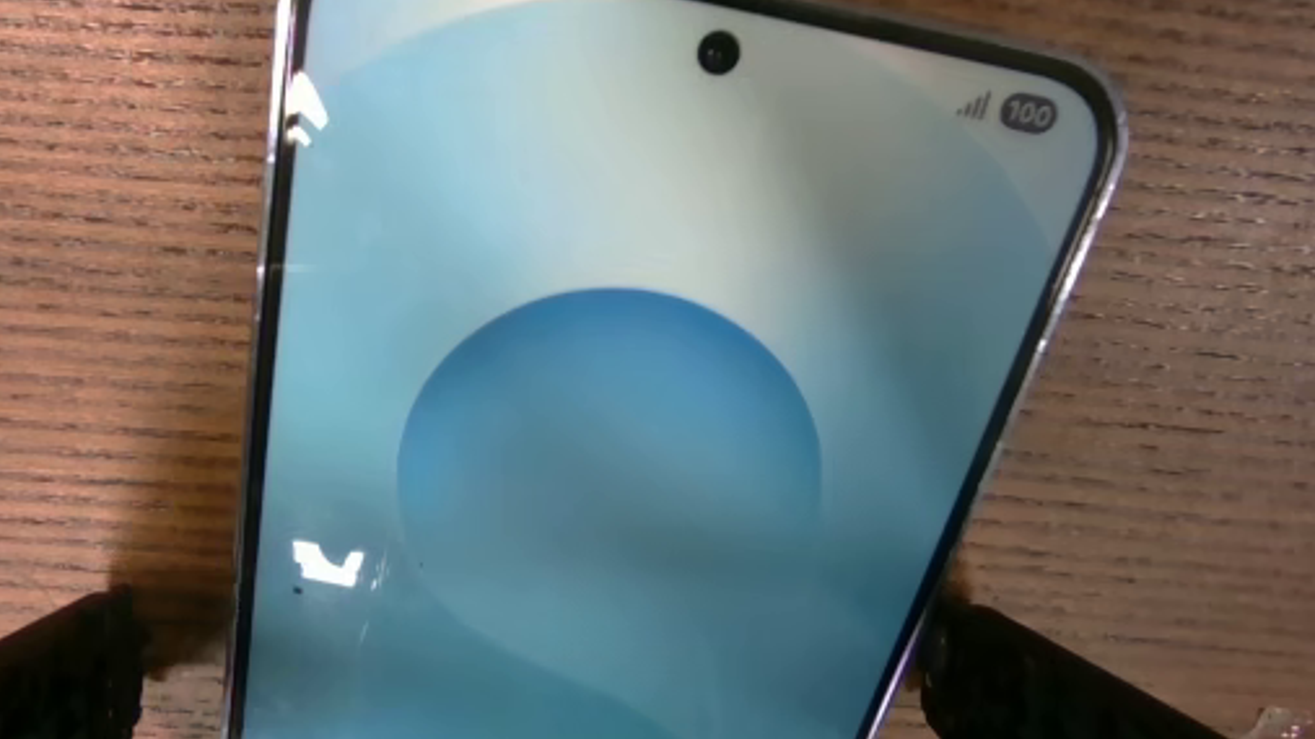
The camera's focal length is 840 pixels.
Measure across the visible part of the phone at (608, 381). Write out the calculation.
Physical size ≈ 7.7 cm
Edges: (254, 355), (1010, 412)
Size in pixels = √((1010 − 254)² + (412 − 355)²) = 758 px
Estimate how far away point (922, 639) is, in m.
0.10
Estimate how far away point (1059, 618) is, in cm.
9.5
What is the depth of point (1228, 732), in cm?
10.1
